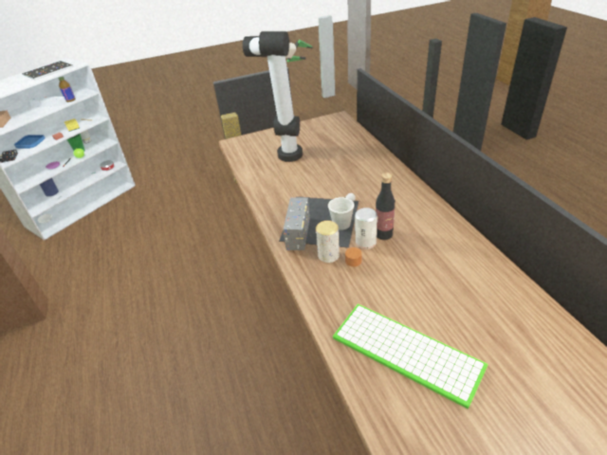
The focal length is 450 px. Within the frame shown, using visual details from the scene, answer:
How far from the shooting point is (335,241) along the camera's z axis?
1341mm

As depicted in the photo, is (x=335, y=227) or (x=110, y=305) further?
(x=110, y=305)

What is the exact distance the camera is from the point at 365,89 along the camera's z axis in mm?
2094

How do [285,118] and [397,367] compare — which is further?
[285,118]

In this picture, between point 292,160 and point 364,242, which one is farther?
point 292,160

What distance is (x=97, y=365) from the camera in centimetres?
193.5

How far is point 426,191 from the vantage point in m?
1.65

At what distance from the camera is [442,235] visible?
144.9 centimetres

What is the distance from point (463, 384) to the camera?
102.6 cm

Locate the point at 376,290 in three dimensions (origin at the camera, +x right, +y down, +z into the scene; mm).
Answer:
(210, 183, 1289)

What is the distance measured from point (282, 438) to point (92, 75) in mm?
2199

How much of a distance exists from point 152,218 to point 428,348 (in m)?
2.08

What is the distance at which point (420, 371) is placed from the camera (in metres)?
1.06

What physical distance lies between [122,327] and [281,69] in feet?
4.52

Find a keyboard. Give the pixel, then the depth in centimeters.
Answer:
(413, 354), 109.9 centimeters

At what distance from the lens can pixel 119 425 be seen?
5.629ft

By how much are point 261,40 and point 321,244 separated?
2.473 feet

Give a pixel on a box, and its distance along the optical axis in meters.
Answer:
[296,224], 1.406 meters

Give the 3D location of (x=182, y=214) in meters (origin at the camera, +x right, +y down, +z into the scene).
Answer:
(-0.744, -0.079, 2.740)

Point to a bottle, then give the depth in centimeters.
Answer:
(385, 209), 137.2 centimeters

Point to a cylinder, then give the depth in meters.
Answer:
[353, 257], 1.350 meters
